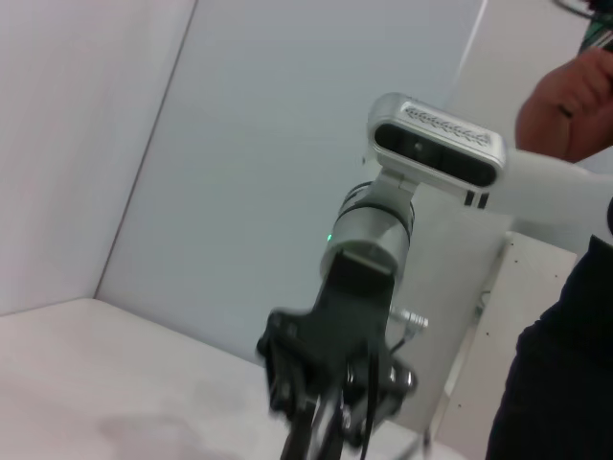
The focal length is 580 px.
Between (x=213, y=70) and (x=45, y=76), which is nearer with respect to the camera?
(x=45, y=76)

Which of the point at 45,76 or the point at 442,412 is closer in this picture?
the point at 45,76

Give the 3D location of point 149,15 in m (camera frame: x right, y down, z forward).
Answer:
(-0.187, -0.270, 0.732)

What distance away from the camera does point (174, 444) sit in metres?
0.536

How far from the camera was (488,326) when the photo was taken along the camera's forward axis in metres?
1.855

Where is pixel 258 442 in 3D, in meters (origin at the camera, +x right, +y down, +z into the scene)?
(-0.043, 0.215, 0.602)

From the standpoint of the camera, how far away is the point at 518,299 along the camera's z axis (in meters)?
1.836

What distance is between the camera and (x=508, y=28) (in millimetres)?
1868

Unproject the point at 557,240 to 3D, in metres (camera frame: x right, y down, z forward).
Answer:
(0.958, 0.026, 2.189)

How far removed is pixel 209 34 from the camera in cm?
83.5

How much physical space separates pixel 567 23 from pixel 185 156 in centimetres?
155.1

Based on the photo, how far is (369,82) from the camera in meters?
0.822

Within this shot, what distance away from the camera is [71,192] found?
0.697 metres

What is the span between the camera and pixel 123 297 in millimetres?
854

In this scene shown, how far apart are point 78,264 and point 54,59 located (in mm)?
293

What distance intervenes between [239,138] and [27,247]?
1.051 feet

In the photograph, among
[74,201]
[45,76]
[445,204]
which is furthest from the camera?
[445,204]

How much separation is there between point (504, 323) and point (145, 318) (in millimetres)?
1323

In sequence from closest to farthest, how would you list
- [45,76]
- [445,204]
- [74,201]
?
[45,76], [74,201], [445,204]

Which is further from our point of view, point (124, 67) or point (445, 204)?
point (445, 204)

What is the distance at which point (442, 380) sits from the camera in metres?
1.900

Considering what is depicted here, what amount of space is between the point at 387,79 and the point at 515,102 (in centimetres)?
123.9

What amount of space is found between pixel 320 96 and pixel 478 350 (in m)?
1.282
